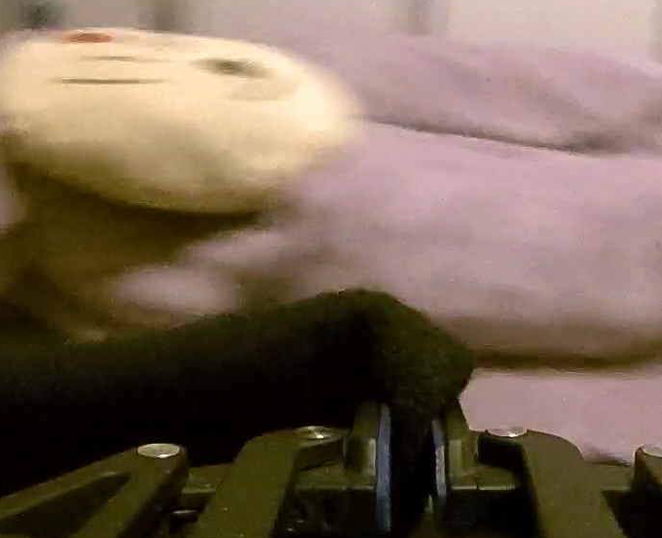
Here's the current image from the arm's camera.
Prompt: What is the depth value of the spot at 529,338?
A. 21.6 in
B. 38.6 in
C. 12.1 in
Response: A.

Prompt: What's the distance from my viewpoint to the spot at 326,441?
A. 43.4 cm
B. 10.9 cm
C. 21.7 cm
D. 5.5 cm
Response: B.

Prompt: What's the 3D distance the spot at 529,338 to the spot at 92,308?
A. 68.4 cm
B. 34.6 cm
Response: B.

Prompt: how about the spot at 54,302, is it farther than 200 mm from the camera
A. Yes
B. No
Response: A.

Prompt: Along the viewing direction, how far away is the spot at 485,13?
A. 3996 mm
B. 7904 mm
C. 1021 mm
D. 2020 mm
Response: D.

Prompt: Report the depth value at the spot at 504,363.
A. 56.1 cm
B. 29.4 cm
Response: A.

